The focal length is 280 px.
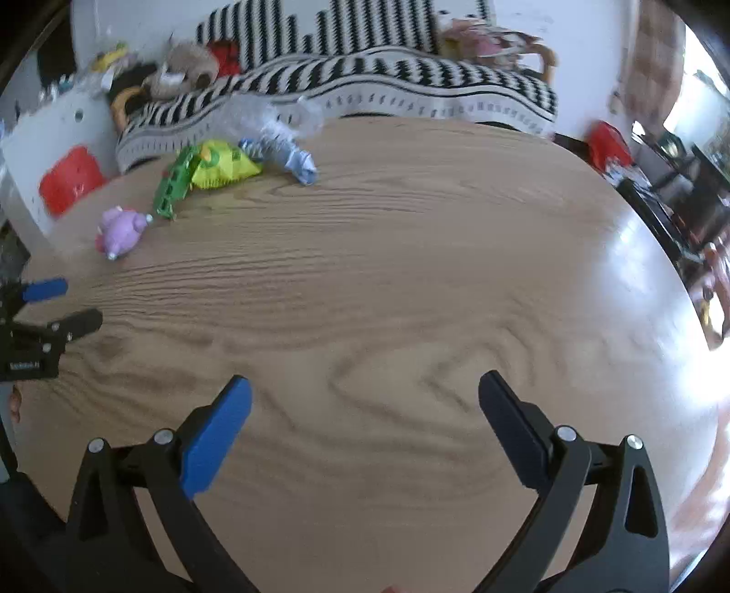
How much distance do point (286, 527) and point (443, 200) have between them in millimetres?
256

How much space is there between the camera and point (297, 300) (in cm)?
17.1

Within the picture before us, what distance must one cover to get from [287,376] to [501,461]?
120mm

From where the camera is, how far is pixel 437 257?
0.618ft

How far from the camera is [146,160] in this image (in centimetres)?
71.6

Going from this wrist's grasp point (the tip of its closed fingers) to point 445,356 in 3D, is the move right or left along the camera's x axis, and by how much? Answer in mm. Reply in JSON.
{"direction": "right", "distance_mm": 42}

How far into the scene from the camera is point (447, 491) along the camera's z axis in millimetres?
105

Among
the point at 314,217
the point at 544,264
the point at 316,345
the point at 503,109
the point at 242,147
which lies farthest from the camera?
the point at 503,109

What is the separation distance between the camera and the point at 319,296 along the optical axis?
17.3 cm

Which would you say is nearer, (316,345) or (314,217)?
(316,345)

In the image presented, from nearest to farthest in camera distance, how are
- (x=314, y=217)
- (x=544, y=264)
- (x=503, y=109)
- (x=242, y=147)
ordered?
(x=544, y=264)
(x=314, y=217)
(x=242, y=147)
(x=503, y=109)

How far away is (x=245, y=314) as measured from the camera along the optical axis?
0.545 feet

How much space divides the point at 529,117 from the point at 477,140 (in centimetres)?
65.4

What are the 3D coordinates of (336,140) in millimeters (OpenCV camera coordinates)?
(-38, -200, 312)

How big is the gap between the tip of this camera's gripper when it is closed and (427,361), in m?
0.04

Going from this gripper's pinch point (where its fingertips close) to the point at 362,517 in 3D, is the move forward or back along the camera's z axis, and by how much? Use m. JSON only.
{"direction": "back", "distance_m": 0.030}

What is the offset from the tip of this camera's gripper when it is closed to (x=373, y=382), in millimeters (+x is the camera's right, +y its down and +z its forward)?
(3, 6, 10)

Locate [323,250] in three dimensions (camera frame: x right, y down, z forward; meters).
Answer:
(-0.030, -0.035, 0.196)

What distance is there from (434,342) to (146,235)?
302 millimetres

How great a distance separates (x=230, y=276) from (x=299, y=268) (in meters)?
0.05

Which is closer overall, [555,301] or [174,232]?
[555,301]

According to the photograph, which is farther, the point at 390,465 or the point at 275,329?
the point at 275,329

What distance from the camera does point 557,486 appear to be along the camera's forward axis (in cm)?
4.3

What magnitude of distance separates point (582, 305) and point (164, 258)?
34.7cm

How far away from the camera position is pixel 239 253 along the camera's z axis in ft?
0.65

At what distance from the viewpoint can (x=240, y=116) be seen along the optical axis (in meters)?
0.28

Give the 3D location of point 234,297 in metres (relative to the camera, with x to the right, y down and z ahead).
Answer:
(-0.089, -0.001, 0.175)
